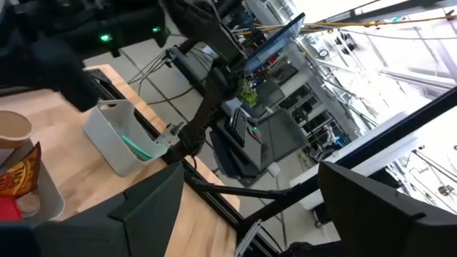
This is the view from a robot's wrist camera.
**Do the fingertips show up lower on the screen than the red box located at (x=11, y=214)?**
no

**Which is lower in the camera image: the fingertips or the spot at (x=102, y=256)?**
the spot at (x=102, y=256)

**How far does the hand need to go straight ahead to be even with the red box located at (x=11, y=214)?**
roughly 5.9 in

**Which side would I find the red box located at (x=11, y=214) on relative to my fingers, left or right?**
left

